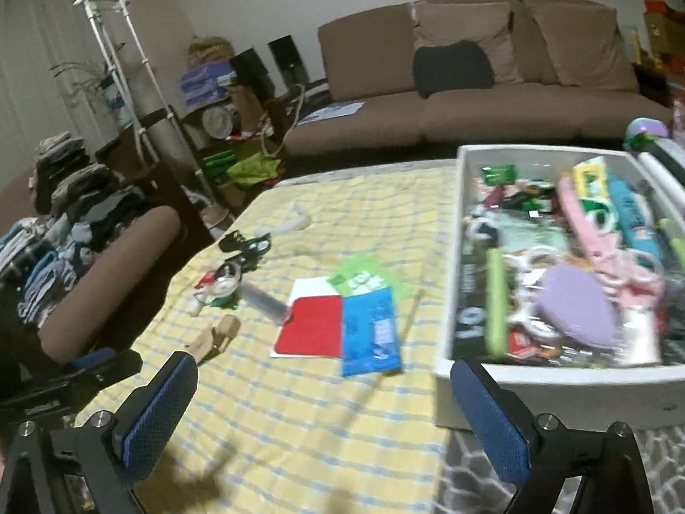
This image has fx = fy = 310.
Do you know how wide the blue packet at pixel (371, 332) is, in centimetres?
6.4 cm.
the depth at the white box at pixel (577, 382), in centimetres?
13.5 cm.
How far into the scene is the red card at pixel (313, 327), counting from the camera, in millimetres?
388 mm.
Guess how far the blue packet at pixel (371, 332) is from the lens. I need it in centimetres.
34.1 cm.
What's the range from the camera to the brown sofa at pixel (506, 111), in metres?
0.857 m.
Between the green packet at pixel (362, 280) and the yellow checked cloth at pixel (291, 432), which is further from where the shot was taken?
The green packet.
